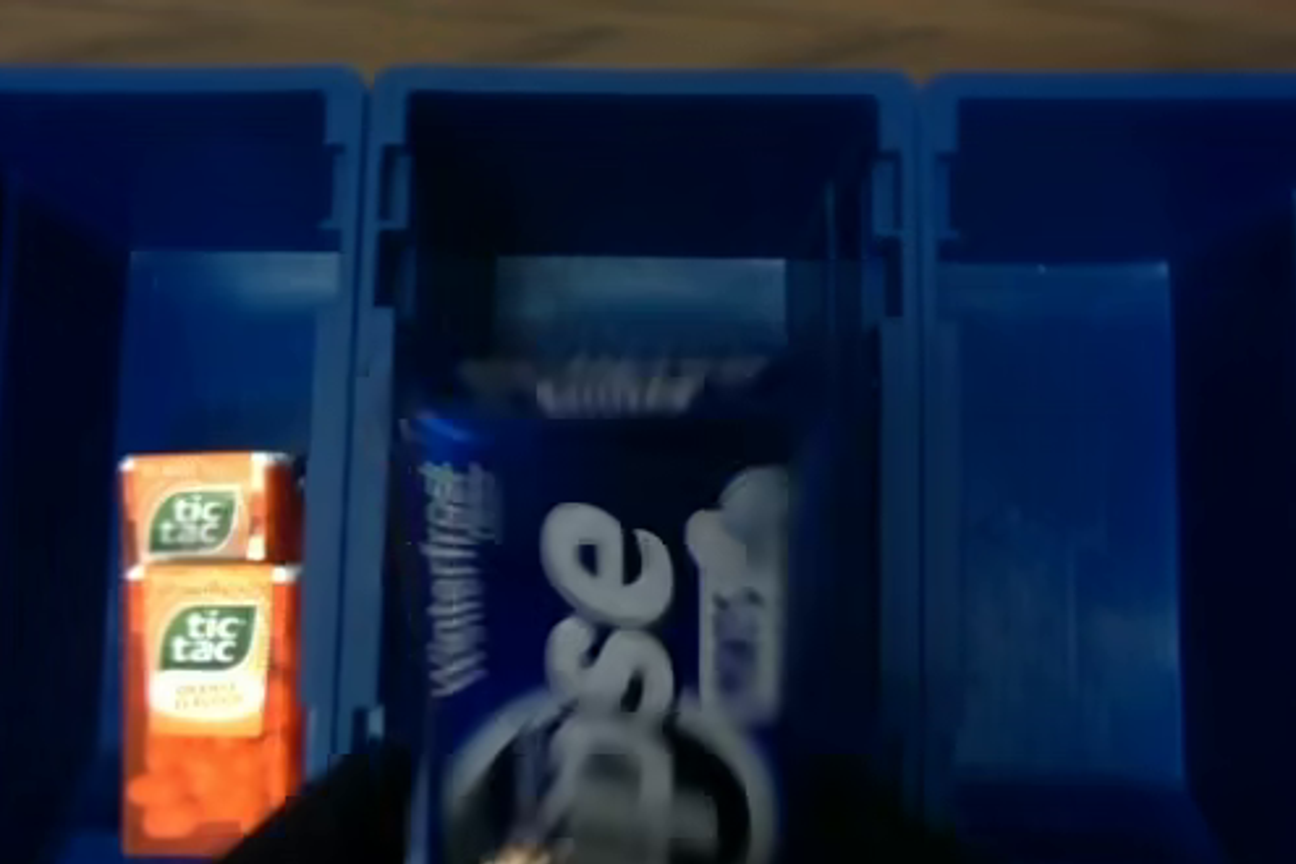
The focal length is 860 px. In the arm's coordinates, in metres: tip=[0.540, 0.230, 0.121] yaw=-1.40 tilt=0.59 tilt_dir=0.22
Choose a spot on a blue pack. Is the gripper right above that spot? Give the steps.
Blue pack: pixel (621, 684)
Spot straight below the gripper: (618, 742)
Offset right in the picture ≈ 0.000 m
Offset up in the picture ≈ 0.008 m
Picture right, in the arm's axes = (cos(yaw), sin(yaw)) = (cos(-1.40), sin(-1.40)) = (0.170, -0.985)
Picture up, in the arm's axes = (-sin(yaw), cos(yaw)) = (0.985, 0.170)
Move = offset right × picture right + offset up × picture up = 0.000 × (0.170, -0.985) + 0.008 × (0.985, 0.170) = (0.008, 0.001) m
Target = tip + move = (0.540, 0.230) + (0.008, 0.001) = (0.548, 0.231) m
Length of the move = √(0.008² + 0.001²) = 0.008 m
Lined up (within 0.02 m)? 0.008 < 0.02, so yes
